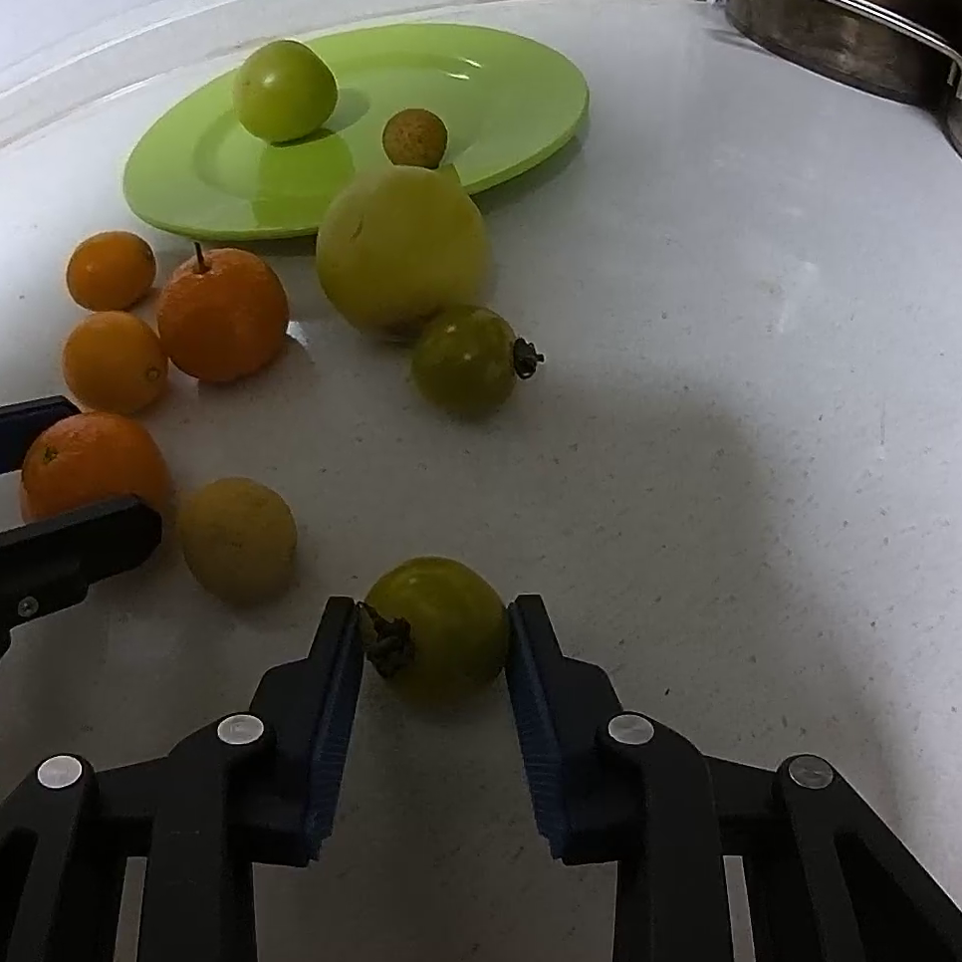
Q1. Suppose the photo fades out column by column, beginning on the left. Is the green fruit at (283, 93) gone before the middle of the picture?
A1. yes

Q2. If the camera's far clipping plane were pulled steadily inward, which of the pale fruit at (404, 246) or the green fruit at (283, 93) would get clipped first?
A2. the green fruit

Q3. For someone standing in front of the camera and facing it, is the green fruit at (283, 93) to their right or left?
A3. right

